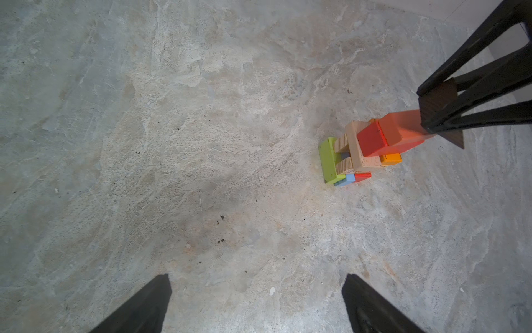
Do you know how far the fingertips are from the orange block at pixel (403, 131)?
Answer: 19.7 cm, roughly.
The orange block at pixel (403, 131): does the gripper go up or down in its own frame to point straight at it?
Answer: Move up.
